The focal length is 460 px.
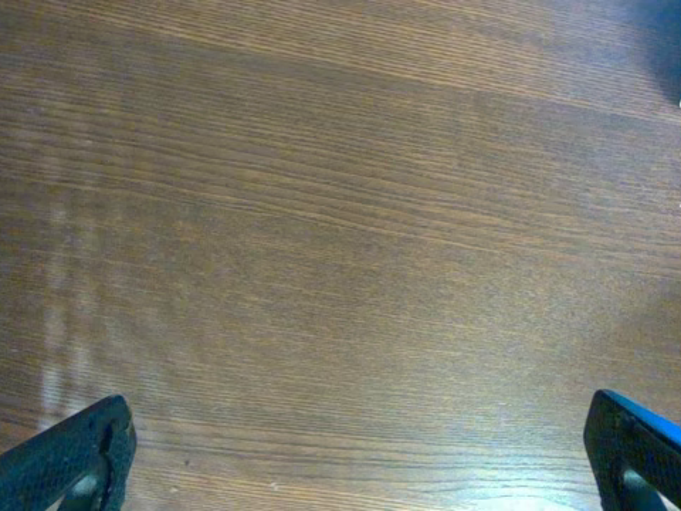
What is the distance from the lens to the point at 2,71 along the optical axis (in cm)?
30.5

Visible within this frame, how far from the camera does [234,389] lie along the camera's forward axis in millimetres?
308

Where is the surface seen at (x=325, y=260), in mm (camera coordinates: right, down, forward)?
(-9, 3, 307)

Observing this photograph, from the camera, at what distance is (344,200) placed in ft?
1.005

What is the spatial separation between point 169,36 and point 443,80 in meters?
0.182

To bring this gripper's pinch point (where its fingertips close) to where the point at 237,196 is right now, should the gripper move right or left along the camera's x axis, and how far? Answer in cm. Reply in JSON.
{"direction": "left", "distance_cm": 7.1}

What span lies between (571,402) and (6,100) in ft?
1.395

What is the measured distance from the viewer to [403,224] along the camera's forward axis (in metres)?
0.306

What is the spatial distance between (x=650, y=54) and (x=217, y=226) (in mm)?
317

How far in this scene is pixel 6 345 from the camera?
1.010 feet

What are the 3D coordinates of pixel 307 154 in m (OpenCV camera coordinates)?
(-0.022, -0.067, 0.306)

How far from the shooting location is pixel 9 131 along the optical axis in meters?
0.306

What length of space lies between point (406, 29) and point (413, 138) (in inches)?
2.87

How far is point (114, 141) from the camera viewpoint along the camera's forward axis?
306 mm

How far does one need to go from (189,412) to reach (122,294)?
0.292 feet

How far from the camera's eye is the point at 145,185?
1.005ft

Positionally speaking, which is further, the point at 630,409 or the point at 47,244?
the point at 47,244

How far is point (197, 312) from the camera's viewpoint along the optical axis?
308 mm

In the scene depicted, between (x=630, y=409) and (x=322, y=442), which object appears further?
(x=322, y=442)

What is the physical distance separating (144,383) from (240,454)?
79mm

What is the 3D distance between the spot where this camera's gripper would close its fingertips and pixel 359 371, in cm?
21.7

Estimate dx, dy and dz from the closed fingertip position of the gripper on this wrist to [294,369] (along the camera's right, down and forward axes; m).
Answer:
(-0.034, 0.042, 0.213)

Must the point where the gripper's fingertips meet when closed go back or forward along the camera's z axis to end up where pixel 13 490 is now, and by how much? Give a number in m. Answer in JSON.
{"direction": "back", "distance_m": 0.027}

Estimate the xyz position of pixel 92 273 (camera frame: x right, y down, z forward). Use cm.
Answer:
(-16.1, 1.2, 30.7)

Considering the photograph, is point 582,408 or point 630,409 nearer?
point 630,409
